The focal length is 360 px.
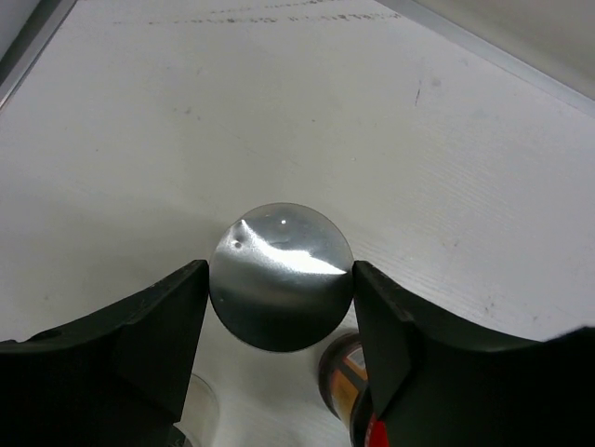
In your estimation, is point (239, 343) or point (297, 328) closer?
point (297, 328)

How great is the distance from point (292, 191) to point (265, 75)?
10.2cm

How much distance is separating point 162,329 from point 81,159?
0.774ft

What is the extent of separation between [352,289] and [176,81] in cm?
24.4

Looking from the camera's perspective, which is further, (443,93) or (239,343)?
(443,93)

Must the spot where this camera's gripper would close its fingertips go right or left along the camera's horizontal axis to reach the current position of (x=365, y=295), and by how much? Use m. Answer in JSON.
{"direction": "right", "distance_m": 0.030}

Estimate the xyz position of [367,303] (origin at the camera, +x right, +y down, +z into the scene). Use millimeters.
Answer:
(26, 25, 120)

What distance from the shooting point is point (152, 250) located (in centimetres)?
27.8

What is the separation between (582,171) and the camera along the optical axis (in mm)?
328

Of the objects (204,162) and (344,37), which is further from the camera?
(344,37)

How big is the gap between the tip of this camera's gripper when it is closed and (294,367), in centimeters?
15.7

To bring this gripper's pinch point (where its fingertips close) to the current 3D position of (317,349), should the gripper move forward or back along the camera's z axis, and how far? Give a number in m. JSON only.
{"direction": "forward", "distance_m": 0.132}

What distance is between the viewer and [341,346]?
0.26 m

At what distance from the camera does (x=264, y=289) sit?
0.14 meters

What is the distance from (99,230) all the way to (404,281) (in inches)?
9.65

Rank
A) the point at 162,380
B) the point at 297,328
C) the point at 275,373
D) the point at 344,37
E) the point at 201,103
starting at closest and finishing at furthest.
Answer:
1. the point at 162,380
2. the point at 297,328
3. the point at 275,373
4. the point at 201,103
5. the point at 344,37

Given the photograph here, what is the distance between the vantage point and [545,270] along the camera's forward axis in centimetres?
31.1

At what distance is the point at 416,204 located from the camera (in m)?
0.31

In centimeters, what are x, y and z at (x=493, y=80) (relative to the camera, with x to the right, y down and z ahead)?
(18.6, -13.6, 33.0)

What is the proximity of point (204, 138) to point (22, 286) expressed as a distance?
17.5 centimetres

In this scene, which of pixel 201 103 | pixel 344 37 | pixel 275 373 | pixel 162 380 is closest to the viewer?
pixel 162 380

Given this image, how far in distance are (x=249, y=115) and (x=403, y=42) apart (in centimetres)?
15.8

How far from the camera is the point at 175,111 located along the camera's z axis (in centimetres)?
29.4

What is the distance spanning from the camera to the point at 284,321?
13.4 centimetres

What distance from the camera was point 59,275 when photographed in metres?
0.27

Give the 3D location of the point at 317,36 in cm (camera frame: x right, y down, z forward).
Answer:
(2.4, -16.9, 31.7)

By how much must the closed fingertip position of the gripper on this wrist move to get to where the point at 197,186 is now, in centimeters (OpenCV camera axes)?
(-6.9, -5.0, 13.9)
